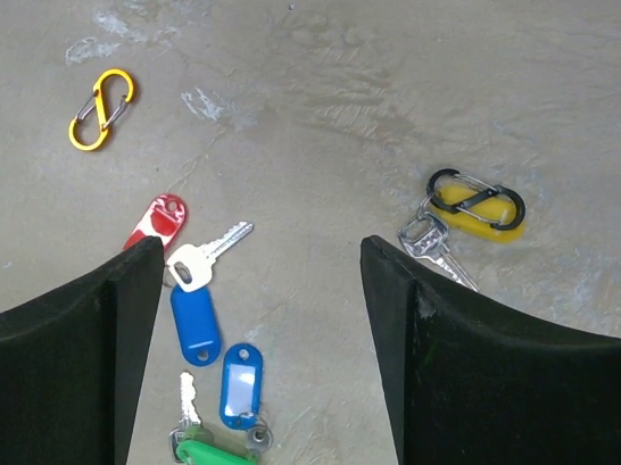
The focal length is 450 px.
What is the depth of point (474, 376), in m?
0.070
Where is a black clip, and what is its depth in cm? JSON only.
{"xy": [486, 191], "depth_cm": 23.1}
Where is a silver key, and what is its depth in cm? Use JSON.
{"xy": [190, 265], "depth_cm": 25.1}
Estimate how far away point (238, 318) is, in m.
0.252
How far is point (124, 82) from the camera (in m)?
0.255
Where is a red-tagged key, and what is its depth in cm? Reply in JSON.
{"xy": [164, 217], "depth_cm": 25.2}
